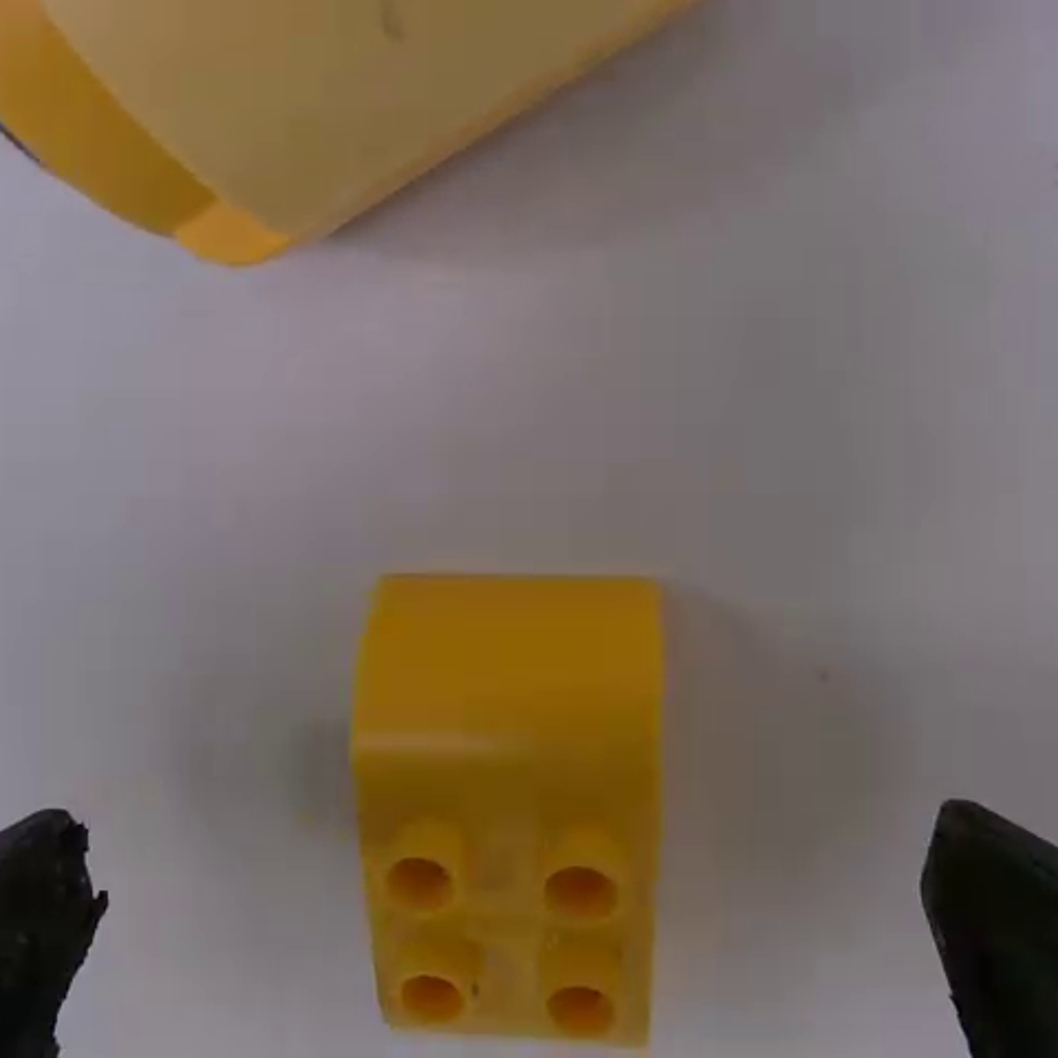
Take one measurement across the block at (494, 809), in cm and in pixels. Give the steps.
True span: about 3.0 cm
Endpoints: (359, 807), (663, 812)
Span in the image = sqrt((663 - 359)^2 + (812 - 807)^2) = 304 px
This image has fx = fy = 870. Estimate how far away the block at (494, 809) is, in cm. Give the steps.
Distance from the camera = focal length * true span / span in the image = 870 * 3.0 / 304 = 8.6 cm
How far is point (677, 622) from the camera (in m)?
0.099
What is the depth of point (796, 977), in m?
0.117
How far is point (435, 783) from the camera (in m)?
0.084
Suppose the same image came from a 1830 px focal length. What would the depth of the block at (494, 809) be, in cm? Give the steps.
Distance from the camera = focal length * true span / span in the image = 1830 * 3.0 / 304 = 18.1 cm
